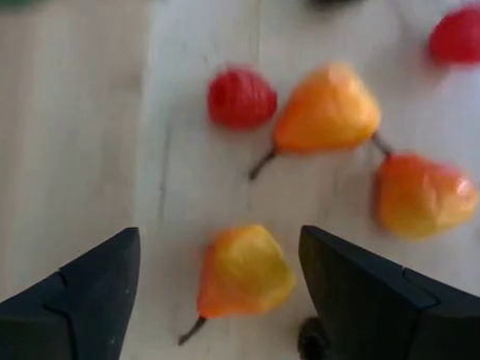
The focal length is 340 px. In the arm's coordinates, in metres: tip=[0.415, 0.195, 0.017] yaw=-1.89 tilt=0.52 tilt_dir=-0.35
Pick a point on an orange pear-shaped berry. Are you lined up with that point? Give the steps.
Orange pear-shaped berry: at (245, 270)
Going straight down, the gripper lands at: (228, 244)
Gap right in the image ~ 0.004 m
Gap up in the image ~ -0.007 m
Image right, in the arm's axes = (cos(yaw), sin(yaw)) = (cos(-1.89), sin(-1.89)) = (-0.314, -0.949)
Image up, in the arm's axes = (-sin(yaw), cos(yaw)) = (0.949, -0.314)
Move = gap right * image right + gap up * image up = 0.004 * (-0.314, -0.949) + (-0.007) * (0.949, -0.314) = (-0.008, -0.002) m
Goal = tip + move = (0.415, 0.195) + (-0.008, -0.002) = (0.407, 0.193) m
Distance to move = sqrt((-0.008)**2 + (-0.002)**2) = 0.008 m
Lined up (within 0.02 m)? 0.008 < 0.02, so yes
